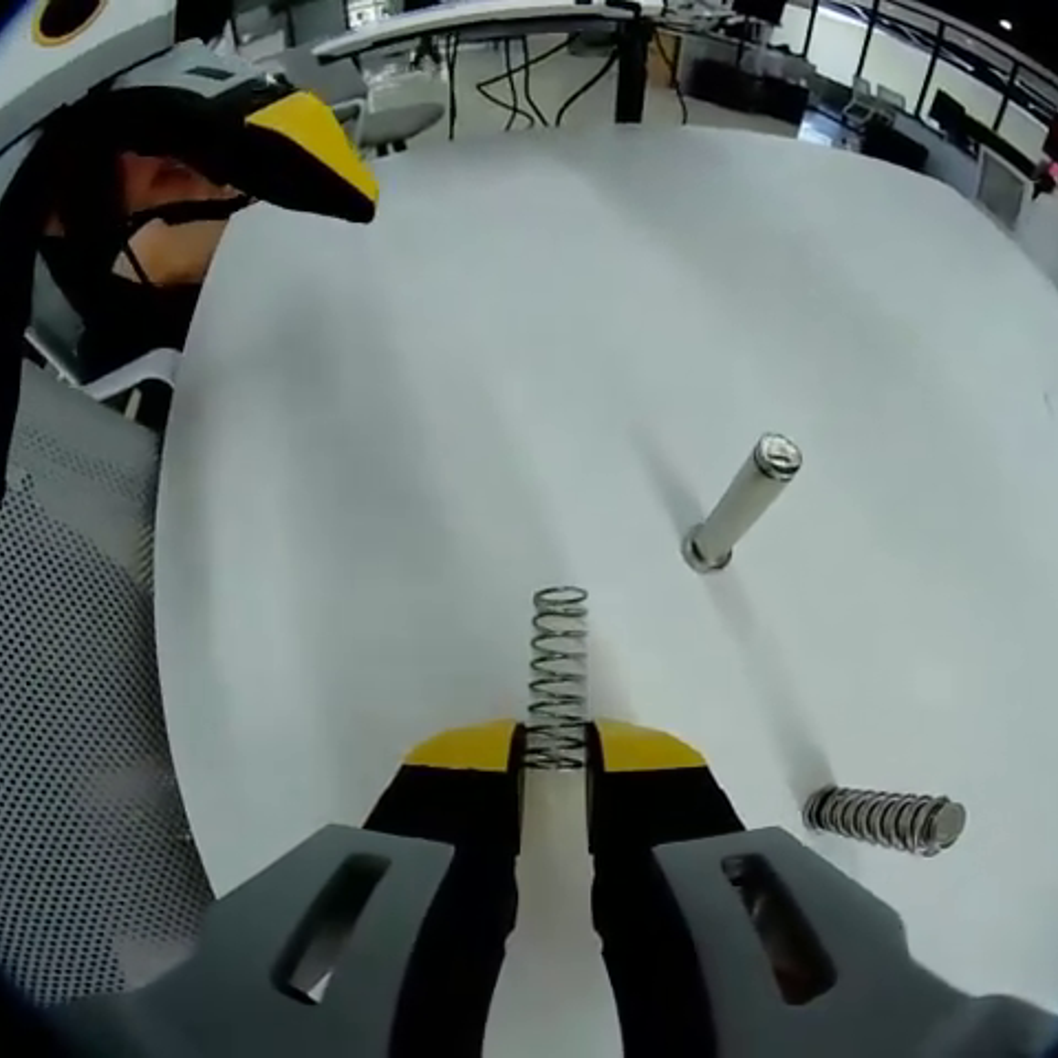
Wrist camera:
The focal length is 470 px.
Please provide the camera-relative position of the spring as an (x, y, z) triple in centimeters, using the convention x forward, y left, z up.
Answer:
(13.3, -0.5, -3.7)
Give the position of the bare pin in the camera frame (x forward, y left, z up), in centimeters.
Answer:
(10.9, -5.0, 0.4)
